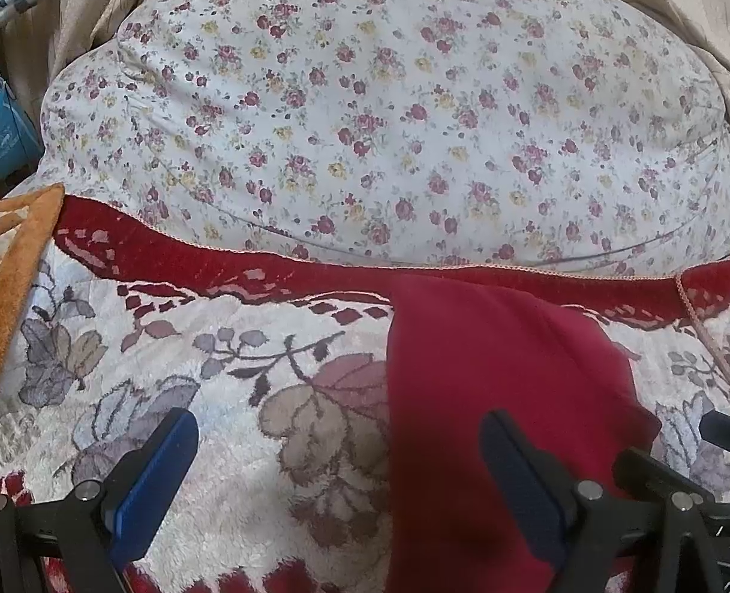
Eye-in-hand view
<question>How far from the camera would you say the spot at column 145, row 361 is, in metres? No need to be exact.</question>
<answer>0.32 m</answer>
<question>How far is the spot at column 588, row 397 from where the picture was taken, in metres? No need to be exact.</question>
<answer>0.21 m</answer>
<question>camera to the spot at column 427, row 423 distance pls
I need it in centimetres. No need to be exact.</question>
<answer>22 cm</answer>
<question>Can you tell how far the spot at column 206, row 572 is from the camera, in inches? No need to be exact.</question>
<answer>7 in</answer>
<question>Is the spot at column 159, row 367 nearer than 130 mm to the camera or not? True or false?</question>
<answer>False</answer>
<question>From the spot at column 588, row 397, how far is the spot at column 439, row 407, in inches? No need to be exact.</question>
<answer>4 in</answer>
